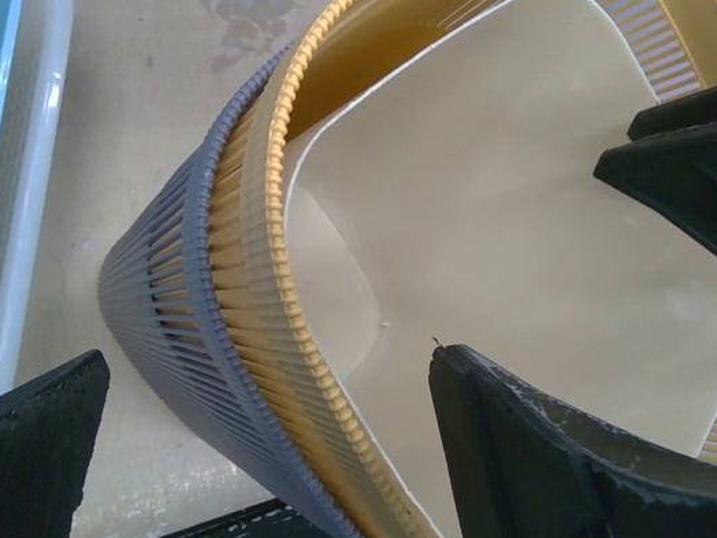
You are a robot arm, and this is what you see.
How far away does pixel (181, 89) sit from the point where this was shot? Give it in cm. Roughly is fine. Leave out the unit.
47
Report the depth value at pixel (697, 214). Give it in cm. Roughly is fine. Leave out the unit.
23
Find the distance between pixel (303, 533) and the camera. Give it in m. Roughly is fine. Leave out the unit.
0.50
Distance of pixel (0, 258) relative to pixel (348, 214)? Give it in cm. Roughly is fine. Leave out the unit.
25
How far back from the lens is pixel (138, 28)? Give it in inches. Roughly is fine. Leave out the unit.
18
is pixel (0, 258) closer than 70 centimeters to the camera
yes
